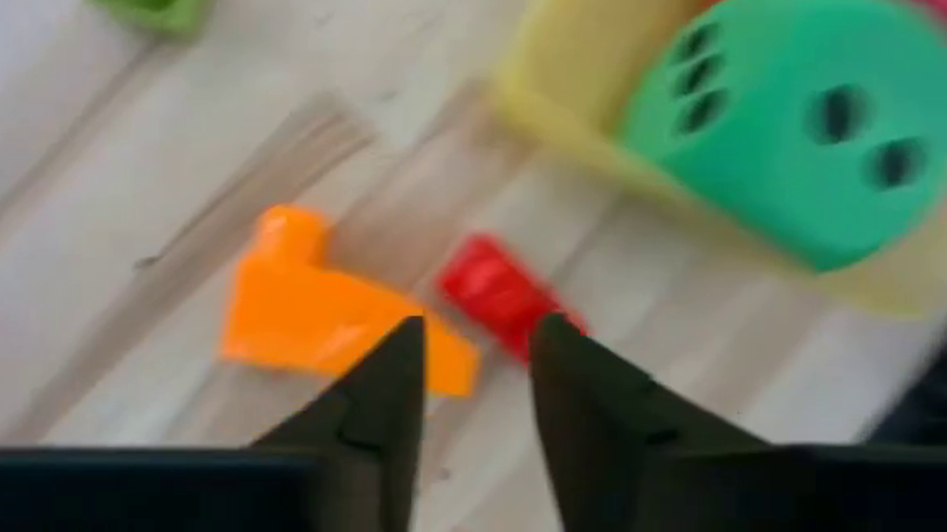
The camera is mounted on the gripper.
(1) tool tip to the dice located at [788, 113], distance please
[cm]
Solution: 12.7
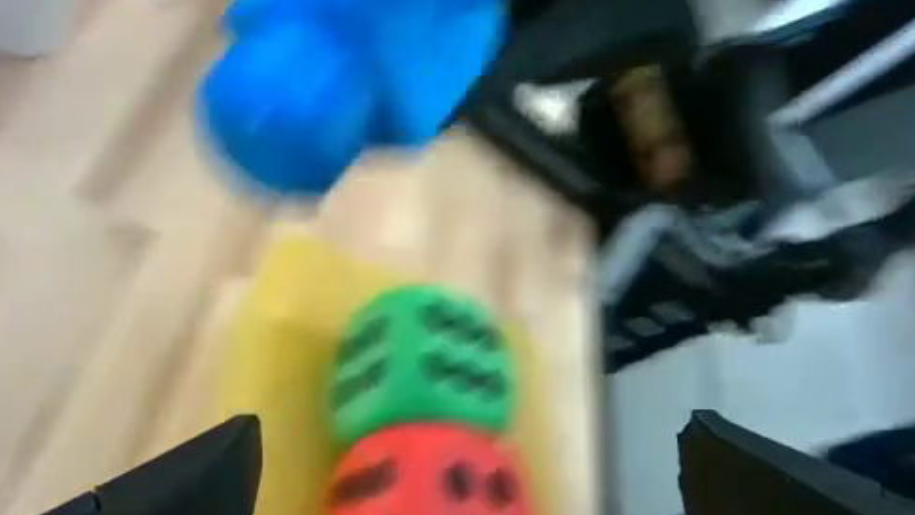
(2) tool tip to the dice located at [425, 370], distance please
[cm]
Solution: 19.4
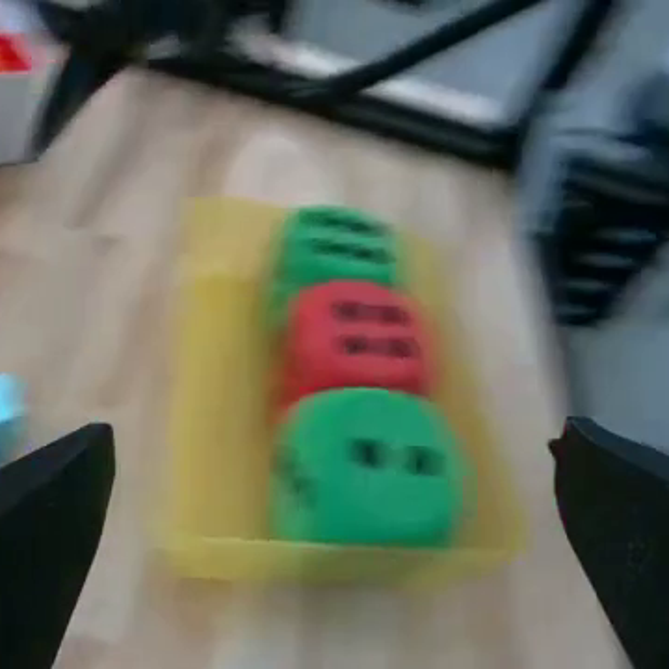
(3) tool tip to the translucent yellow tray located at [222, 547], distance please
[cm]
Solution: 17.8
